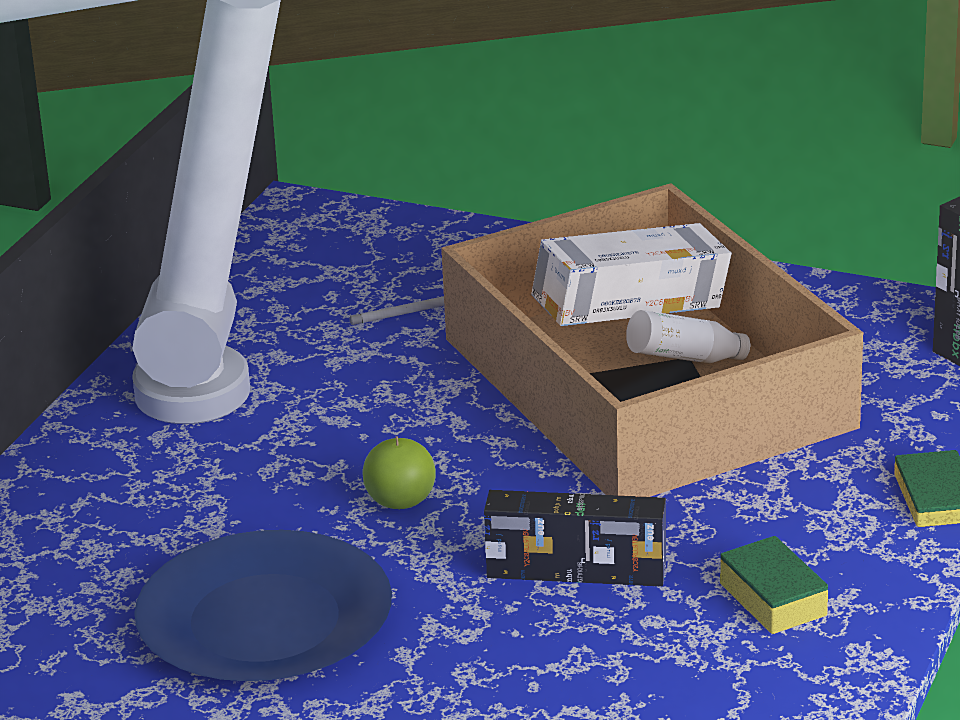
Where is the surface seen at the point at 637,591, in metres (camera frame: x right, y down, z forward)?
(0.157, 0.231, 2.876)

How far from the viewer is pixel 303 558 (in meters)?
2.929

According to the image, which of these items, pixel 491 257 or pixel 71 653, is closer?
pixel 71 653

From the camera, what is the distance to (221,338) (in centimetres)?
314.0

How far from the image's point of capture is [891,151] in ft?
16.811

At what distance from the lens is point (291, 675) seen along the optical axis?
2.744 meters

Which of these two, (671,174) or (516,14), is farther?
(516,14)

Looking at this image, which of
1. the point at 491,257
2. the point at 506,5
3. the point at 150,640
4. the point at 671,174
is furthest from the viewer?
the point at 506,5

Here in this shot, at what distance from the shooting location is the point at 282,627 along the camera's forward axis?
2841mm

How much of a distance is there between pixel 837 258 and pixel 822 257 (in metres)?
0.025

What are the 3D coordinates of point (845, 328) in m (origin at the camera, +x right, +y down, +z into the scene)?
(0.389, -0.033, 3.068)

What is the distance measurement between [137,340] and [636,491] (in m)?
0.573

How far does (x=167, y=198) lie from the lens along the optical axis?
3.406 metres

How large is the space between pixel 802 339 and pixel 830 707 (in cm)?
57.3

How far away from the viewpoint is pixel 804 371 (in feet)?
9.983

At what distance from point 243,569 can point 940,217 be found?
0.862 metres

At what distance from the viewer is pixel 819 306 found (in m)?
3.108
